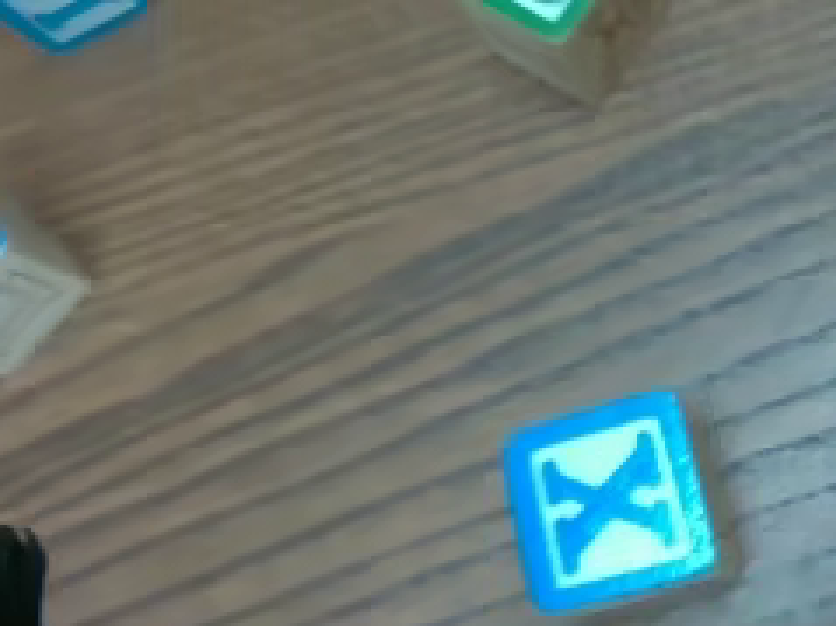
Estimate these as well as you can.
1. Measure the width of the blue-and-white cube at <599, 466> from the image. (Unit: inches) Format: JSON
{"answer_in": 1.2}
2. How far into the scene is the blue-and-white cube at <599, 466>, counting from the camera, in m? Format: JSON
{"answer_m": 0.185}
